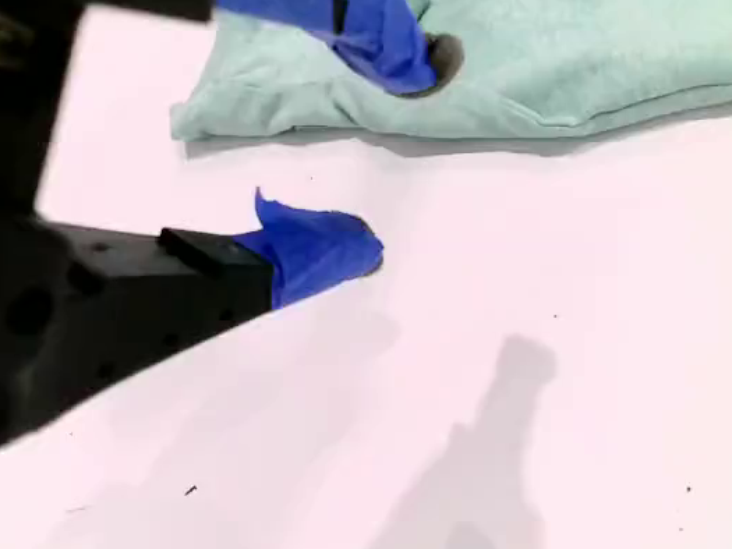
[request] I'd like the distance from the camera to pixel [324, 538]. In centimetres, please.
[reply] I'd estimate 14.9 cm.
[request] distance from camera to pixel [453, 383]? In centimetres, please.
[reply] The depth is 15.0 cm.
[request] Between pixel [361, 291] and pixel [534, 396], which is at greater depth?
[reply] pixel [361, 291]
